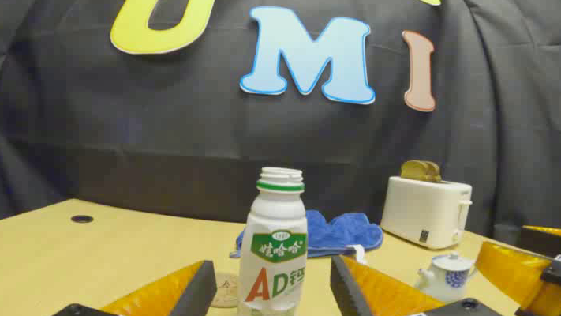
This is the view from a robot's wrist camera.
**Depth to the spot at pixel [139, 71], please. Round it. Answer in a sentence.**
I'd say 59 centimeters.

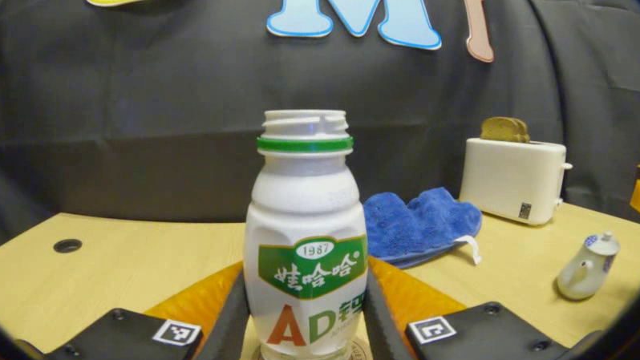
**Depth to the spot at pixel [167, 257], please. Round it. Answer in a sentence.**
I'd say 31 centimeters.

